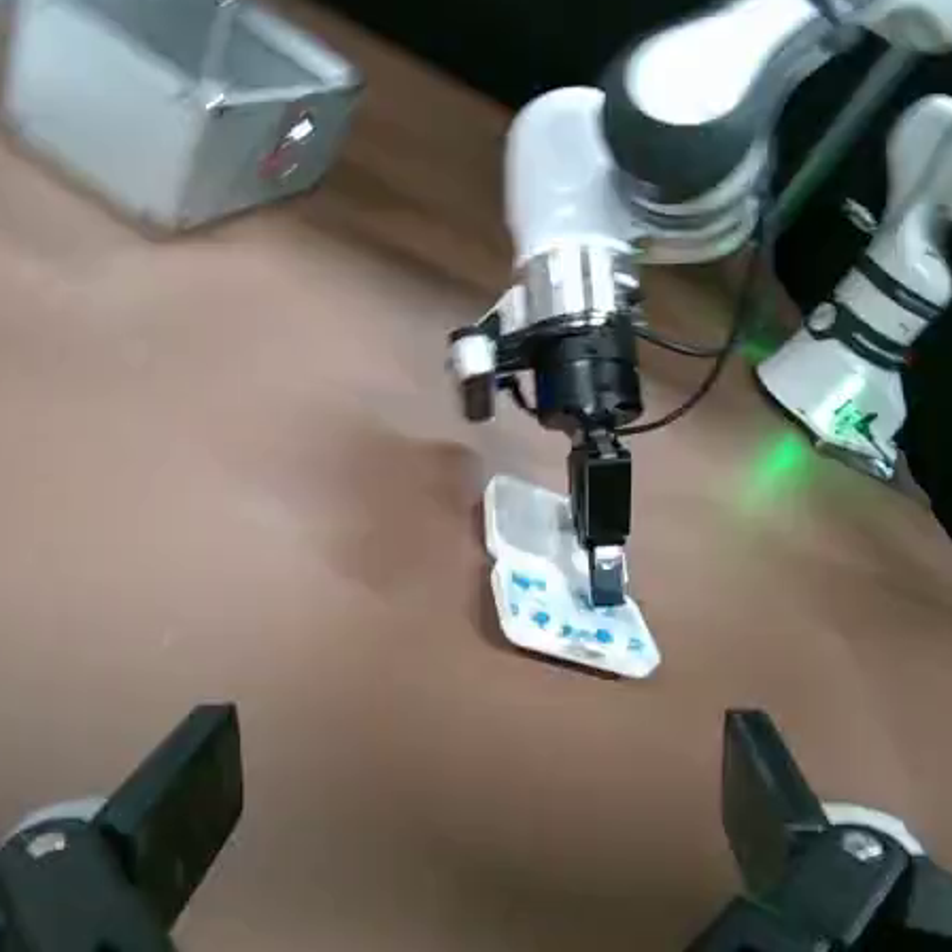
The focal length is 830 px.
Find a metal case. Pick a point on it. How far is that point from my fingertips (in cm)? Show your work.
Where the fingertips would meet: pixel (489, 721), depth ≈ 15.6 cm
Metal case: pixel (181, 100), depth ≈ 58.0 cm
Forward = object depth − fingertip depth = 58.0 − 15.6 = 42.4 cm
Right of the fingertips ≈ -24.1 cm
Down from the fingertips ≈ -30.1 cm
Distance = √(forward² + right² + down²) = √(42.4² + (-24.1)² + (-30.1)²) = 57.3 cm
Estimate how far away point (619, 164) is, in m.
0.49
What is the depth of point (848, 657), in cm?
70.1
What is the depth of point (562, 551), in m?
0.57
